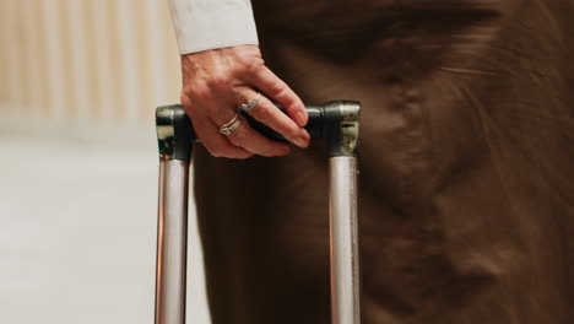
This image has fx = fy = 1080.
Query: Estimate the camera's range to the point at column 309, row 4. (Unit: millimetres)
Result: 913
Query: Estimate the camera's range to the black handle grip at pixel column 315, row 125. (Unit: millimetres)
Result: 848
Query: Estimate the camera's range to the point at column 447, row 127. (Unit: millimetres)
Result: 905
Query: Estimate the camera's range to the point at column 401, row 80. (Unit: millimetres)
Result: 902
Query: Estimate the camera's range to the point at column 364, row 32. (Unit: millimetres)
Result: 905
